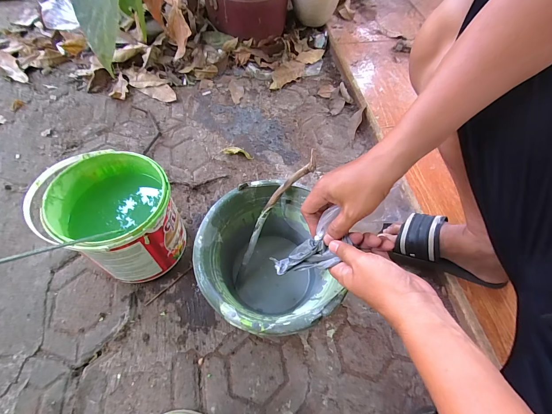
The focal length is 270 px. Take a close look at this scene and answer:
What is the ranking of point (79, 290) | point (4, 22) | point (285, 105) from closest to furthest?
point (79, 290)
point (285, 105)
point (4, 22)

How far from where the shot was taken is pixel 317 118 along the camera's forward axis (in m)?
0.808

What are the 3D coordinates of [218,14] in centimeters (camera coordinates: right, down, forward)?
(-18.3, -61.5, 87.1)

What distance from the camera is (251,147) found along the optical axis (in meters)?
0.743

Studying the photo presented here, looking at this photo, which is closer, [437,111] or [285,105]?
[437,111]

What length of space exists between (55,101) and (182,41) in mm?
416

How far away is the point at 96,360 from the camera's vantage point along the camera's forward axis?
0.479m

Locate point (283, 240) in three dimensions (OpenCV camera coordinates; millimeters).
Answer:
(17, 74, 596)

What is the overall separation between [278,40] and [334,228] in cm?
82.3

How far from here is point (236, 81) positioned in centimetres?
87.8

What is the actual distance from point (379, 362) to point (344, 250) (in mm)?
308

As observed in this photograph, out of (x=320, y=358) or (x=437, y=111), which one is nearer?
(x=437, y=111)

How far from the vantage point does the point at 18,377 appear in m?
0.463

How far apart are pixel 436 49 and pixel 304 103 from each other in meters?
0.511

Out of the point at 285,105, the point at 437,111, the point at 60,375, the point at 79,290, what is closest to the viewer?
the point at 437,111

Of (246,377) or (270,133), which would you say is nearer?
(246,377)

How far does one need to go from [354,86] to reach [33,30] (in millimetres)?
1117

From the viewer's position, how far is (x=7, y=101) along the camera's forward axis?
0.772m

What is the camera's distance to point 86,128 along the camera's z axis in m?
0.735

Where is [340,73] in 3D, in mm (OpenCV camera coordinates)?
(215, -446, 912)

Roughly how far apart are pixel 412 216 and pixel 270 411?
0.468 m

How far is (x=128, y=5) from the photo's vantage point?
81.8 cm

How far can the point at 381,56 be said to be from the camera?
91.6cm
